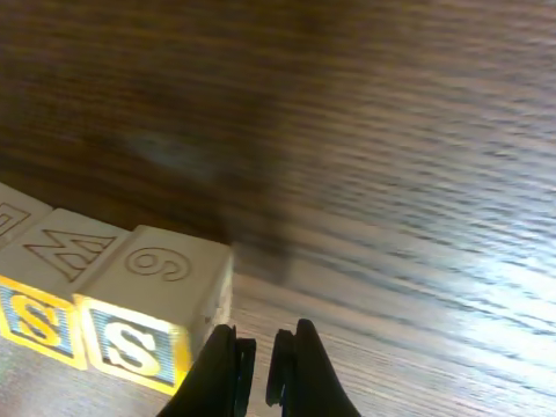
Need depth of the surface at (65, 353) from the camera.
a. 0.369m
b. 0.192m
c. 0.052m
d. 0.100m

d

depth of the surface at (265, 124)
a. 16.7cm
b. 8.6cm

b

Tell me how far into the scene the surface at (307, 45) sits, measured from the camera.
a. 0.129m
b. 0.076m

b

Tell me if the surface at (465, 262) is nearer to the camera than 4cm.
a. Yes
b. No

b

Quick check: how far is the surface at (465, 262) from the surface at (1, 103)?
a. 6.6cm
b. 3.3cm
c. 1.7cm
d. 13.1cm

d

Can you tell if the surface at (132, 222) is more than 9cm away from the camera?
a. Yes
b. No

a

